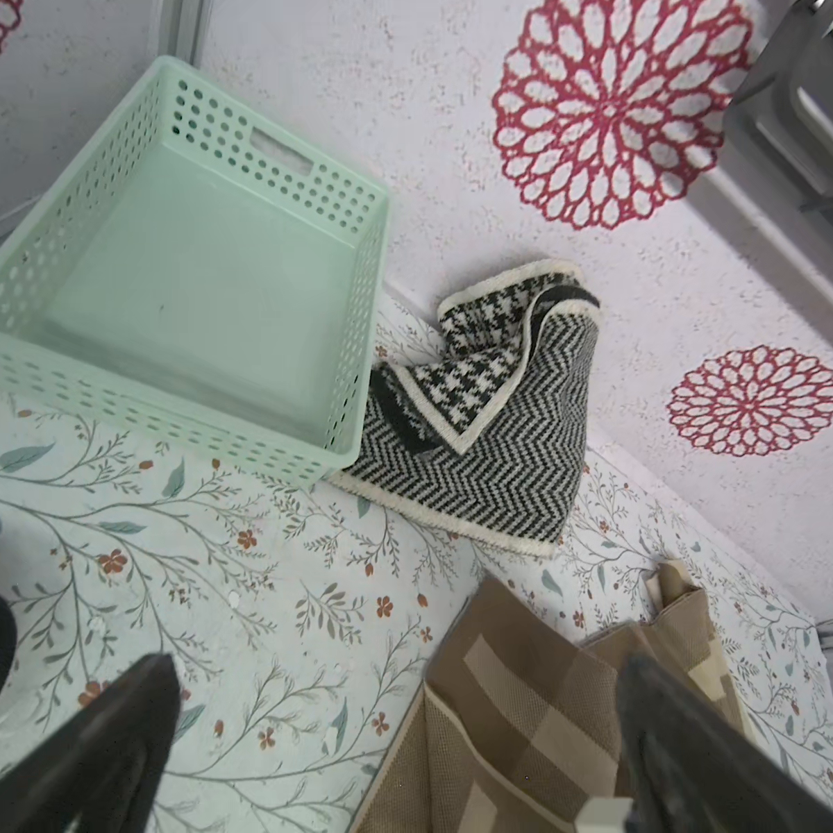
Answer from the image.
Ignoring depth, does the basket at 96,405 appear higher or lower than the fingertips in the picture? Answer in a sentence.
In the picture, the basket at 96,405 appears higher than the fingertips.
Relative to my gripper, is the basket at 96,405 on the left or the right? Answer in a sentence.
Compared with the jaws, the basket at 96,405 is off to the left.
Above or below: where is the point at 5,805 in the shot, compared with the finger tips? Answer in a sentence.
The point at 5,805 appears below the finger tips in the shot.
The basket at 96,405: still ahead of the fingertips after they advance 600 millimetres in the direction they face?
No
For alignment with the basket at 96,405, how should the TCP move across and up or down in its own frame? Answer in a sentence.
In the gripper's frame, pointing the fingers straight at the basket at 96,405 calls for a shift of 215 millimetres to the left and 55 millimetres down.
